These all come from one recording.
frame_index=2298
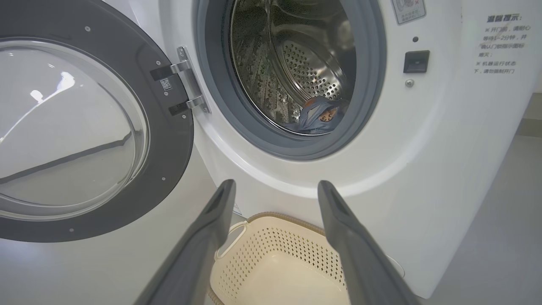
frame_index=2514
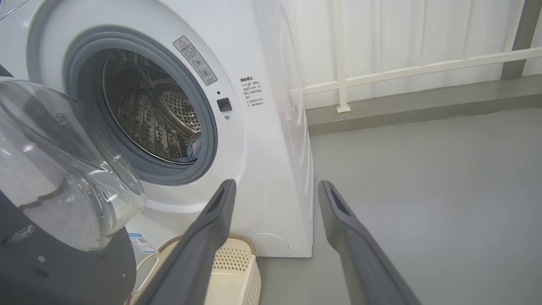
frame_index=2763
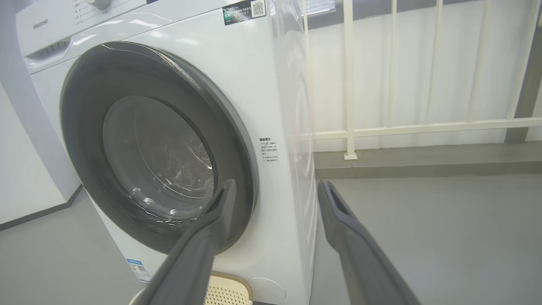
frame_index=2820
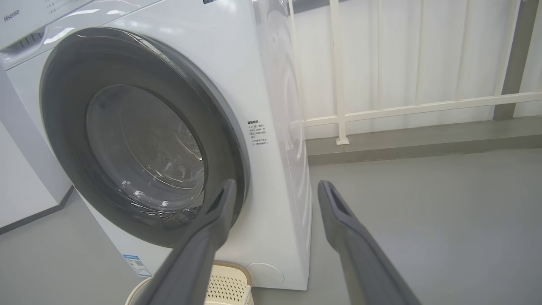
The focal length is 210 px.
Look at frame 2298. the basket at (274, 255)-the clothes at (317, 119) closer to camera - The clothes
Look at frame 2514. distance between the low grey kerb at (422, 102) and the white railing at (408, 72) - 177 mm
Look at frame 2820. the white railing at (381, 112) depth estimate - 1163 mm
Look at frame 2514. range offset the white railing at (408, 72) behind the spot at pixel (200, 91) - 698 mm
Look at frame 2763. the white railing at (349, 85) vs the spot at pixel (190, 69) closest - The spot at pixel (190, 69)
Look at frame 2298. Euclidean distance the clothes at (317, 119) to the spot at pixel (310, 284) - 405 mm
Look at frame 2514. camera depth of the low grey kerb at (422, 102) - 1041 mm
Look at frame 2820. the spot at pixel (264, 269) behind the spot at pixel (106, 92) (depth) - 130 mm
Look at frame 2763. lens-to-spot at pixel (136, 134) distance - 488 mm
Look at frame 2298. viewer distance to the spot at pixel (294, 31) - 597 mm
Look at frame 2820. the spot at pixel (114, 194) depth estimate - 510 mm
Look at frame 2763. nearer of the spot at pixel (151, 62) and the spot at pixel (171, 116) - The spot at pixel (151, 62)
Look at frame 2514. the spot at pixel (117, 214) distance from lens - 333 mm
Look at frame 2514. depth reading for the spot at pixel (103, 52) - 381 mm
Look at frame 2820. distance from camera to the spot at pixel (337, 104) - 1189 mm
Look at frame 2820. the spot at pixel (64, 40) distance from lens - 331 mm
